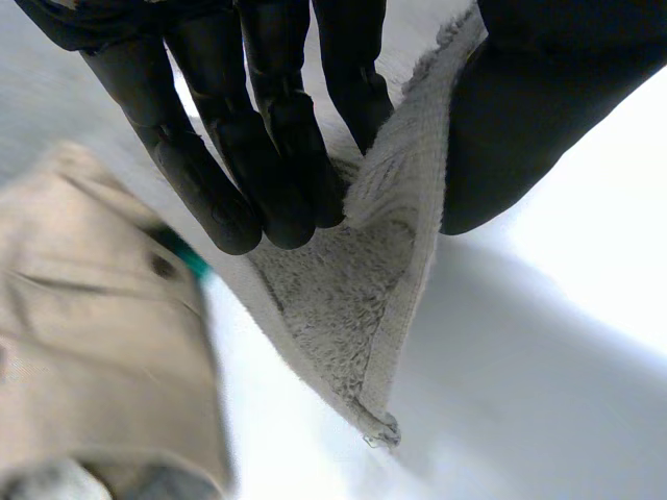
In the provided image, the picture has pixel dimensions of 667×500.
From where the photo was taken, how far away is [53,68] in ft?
1.64

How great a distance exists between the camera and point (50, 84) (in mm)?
504

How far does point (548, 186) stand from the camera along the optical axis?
0.18 m

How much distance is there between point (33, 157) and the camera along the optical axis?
1.705 ft

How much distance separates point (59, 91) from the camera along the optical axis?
0.51 m

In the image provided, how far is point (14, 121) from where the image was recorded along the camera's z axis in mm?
496
